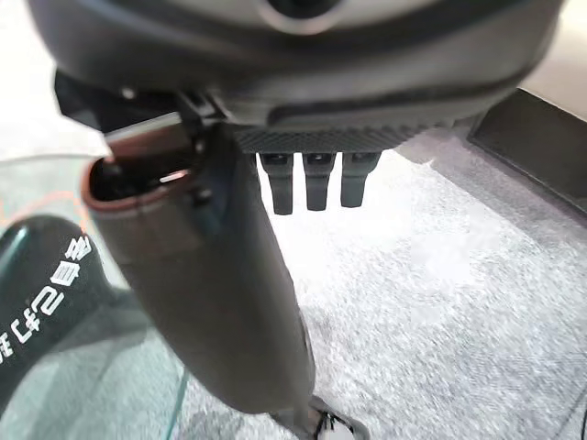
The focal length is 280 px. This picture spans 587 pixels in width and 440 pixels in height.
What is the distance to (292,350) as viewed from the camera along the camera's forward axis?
0.305 ft

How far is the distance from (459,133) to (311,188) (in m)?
0.841

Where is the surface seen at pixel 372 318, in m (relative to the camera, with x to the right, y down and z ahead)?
(0.161, 0.176, 0.557)

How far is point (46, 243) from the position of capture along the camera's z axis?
31.0 cm

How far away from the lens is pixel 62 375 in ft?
0.788

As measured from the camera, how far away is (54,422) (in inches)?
8.74

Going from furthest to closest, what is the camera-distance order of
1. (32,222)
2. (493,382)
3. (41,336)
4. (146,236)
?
(493,382), (32,222), (41,336), (146,236)

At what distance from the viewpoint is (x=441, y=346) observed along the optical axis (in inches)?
20.47

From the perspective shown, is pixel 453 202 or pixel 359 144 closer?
pixel 359 144

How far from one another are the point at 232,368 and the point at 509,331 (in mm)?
625

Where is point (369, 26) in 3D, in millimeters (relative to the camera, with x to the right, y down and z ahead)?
(12, -32, 43)

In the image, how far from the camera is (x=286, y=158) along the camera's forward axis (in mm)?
116

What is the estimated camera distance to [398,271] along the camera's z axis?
60.0cm

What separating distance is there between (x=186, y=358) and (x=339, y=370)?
0.504 metres

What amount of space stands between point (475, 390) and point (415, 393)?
4.04 inches

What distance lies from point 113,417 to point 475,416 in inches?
20.98

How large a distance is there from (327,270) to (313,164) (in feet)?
1.681

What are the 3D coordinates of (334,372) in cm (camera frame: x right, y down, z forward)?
(7.8, 26.4, 51.7)

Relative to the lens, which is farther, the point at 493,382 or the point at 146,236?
the point at 493,382

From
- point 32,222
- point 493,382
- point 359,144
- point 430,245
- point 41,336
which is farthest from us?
point 430,245

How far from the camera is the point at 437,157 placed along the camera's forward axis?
75.7 centimetres

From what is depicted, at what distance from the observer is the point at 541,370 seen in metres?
0.483

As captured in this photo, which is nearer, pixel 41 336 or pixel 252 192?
pixel 252 192
